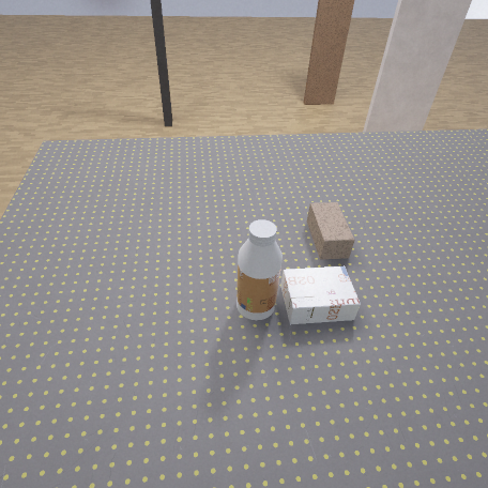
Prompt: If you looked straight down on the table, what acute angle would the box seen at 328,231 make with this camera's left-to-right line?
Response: 84°

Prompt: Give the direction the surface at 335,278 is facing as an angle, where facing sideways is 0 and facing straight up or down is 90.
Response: 90°

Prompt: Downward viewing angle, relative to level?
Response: 43°

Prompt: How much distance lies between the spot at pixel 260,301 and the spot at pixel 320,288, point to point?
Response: 0.08m

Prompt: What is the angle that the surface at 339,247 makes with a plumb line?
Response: 0°

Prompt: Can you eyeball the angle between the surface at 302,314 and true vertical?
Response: 0°

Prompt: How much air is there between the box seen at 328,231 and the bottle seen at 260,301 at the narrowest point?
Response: 0.11m

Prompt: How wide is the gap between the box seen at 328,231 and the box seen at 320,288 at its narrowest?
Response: 0.05m

